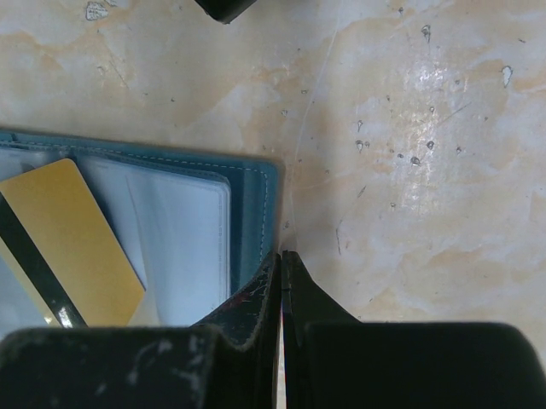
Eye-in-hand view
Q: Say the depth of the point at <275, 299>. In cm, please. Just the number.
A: 9.7
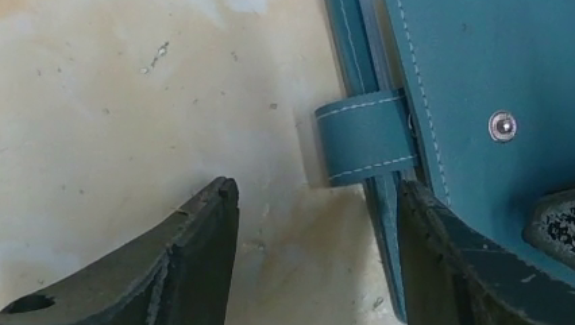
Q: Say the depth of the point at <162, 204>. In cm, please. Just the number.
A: 15.2
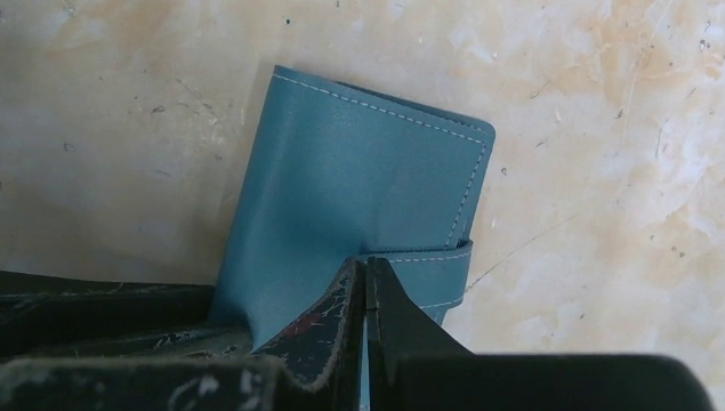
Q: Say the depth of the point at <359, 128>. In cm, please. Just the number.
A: 14.8
